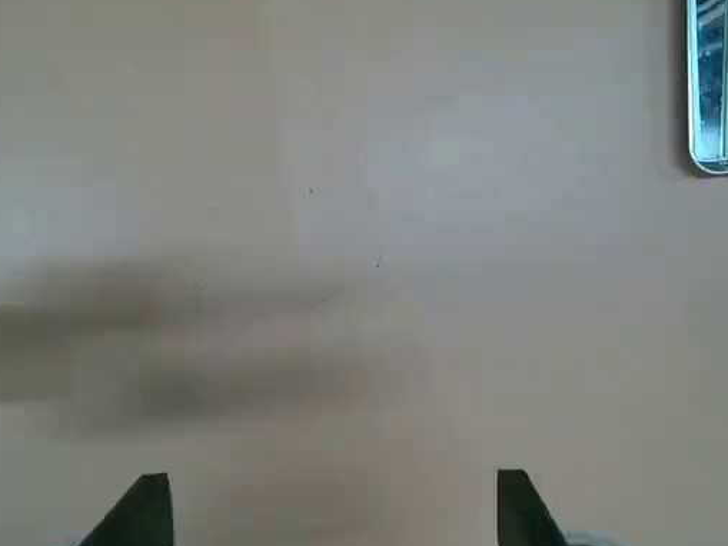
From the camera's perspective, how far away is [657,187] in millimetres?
547

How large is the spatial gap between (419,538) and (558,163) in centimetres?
41.9

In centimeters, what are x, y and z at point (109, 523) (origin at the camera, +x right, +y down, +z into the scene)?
(-5.7, 5.6, 12.3)

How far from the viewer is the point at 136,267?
0.572 m

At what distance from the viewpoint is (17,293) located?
0.578 metres

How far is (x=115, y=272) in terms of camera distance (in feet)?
1.879

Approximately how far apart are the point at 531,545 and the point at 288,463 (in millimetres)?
516

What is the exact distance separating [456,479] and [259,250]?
318mm

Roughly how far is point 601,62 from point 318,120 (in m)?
0.283

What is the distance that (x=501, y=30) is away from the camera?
21.17 inches

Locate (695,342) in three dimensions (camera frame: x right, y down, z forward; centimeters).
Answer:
(34.1, 7.1, 56.1)

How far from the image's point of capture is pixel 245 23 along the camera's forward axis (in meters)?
0.545

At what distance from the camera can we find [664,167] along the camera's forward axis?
0.545 meters

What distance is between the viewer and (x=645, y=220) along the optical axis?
0.551 meters

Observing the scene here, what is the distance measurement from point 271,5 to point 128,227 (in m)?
0.264

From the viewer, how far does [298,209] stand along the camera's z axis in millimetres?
561

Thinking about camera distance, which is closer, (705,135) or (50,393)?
(705,135)

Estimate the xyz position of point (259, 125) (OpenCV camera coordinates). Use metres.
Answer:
(-0.104, -0.147, 0.554)

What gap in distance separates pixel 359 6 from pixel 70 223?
0.364m

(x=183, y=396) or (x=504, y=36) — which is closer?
(x=504, y=36)
